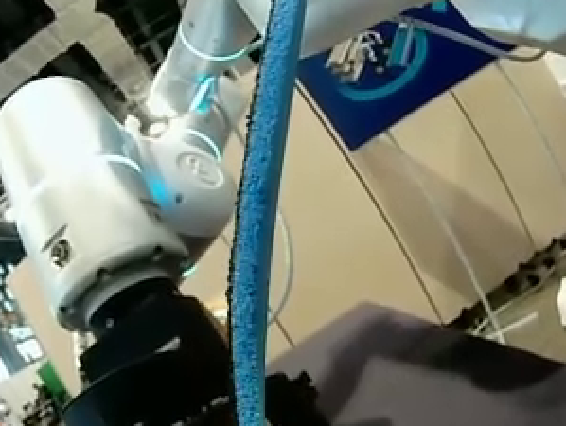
Q1. is the surface at (549, 256) further away than 4m from cam
A1. no

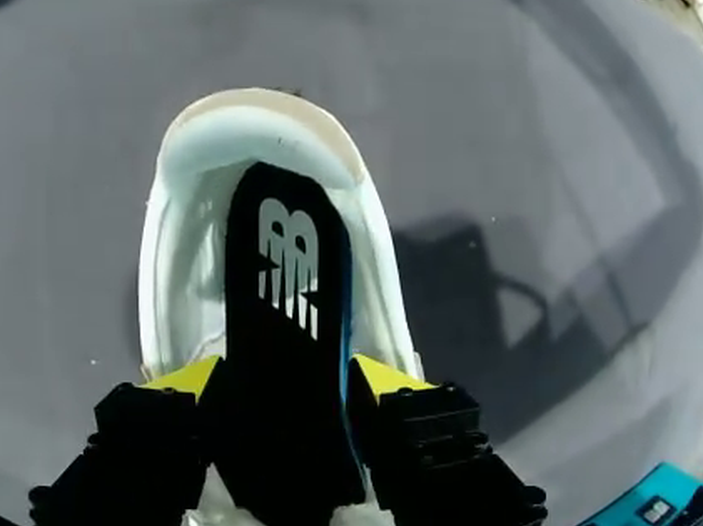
Q2. is the surface at (414, 226) further away than 0.11m from cam
A2. yes

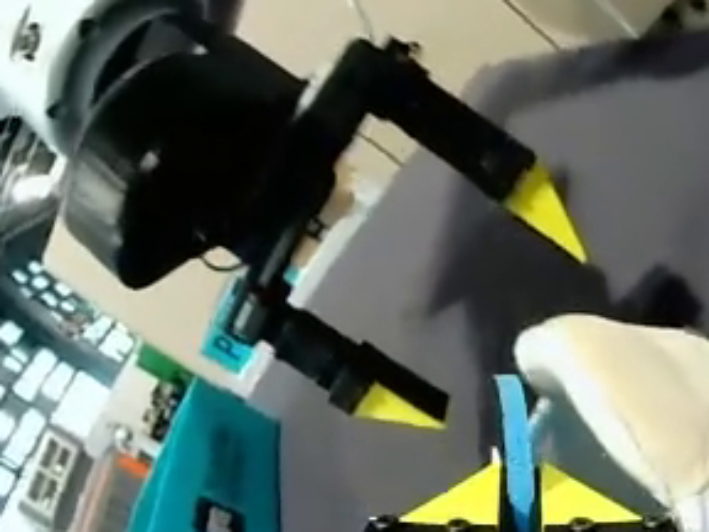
Q3. is the surface at (540, 48) further away than 4m from cam
A3. no

